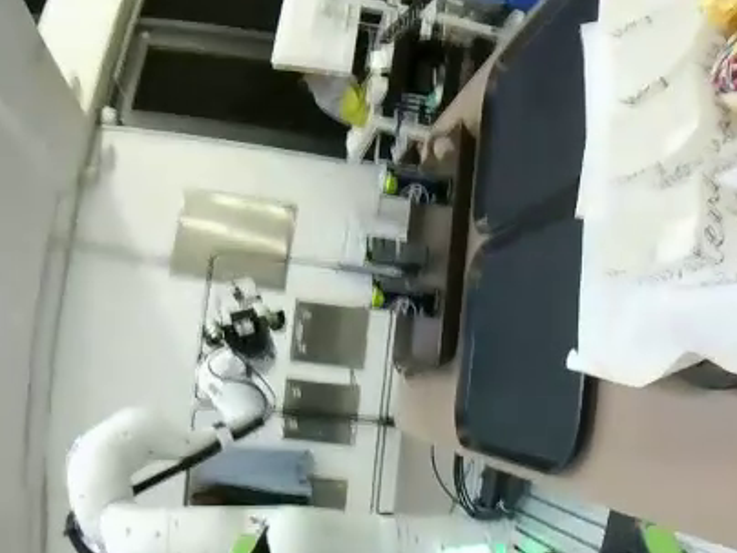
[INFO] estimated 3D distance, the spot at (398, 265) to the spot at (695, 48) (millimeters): 771
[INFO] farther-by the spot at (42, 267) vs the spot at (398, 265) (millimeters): 1863
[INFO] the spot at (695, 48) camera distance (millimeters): 375
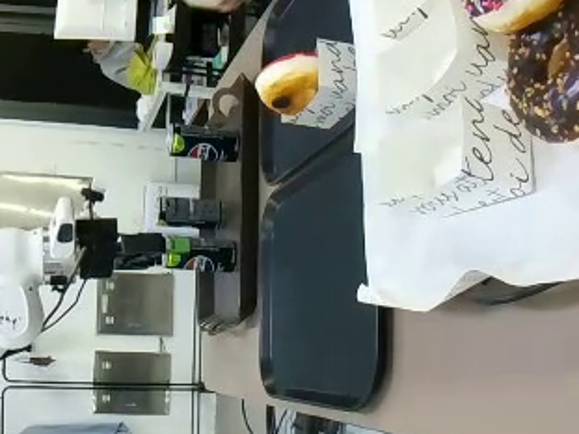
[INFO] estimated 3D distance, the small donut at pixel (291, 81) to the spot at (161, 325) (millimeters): 2861
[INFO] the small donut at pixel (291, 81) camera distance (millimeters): 647
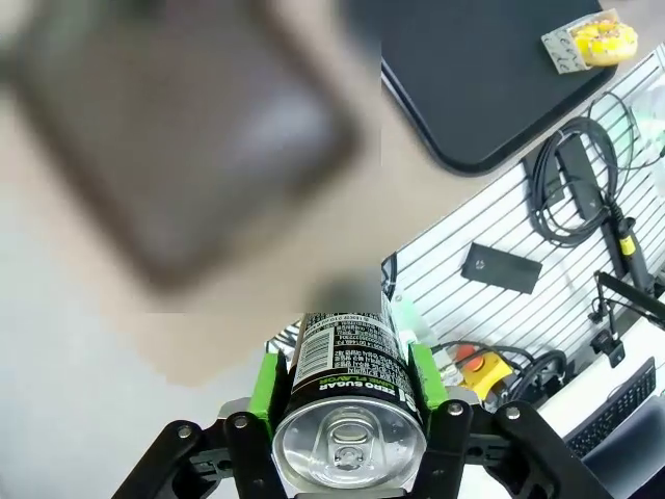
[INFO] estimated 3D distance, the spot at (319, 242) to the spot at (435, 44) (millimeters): 258
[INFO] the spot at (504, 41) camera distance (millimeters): 358
